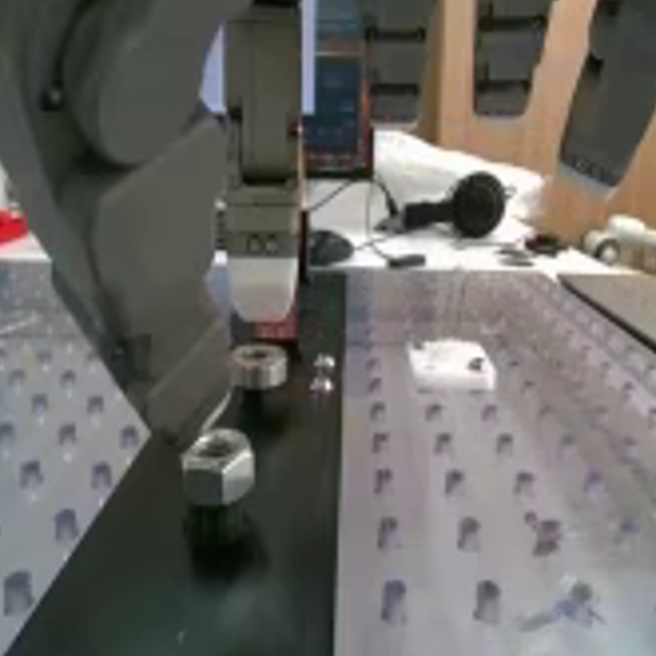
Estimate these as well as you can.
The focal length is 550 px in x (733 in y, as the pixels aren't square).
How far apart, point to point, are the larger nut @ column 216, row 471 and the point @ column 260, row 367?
Around 6.4 centimeters.
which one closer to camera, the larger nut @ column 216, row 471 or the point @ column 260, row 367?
The larger nut.
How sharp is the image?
Rather blurry and low resolution.
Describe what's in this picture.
Grey robot gripper parts hang over a black strip holding shiny metal pieces, with perforated metal plates on either side and a cluttered white surface behind.
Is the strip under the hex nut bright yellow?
No, it's black.
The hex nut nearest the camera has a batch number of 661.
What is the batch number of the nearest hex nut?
Its batch number is 661.
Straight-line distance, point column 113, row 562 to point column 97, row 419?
Around 9.6 centimeters.
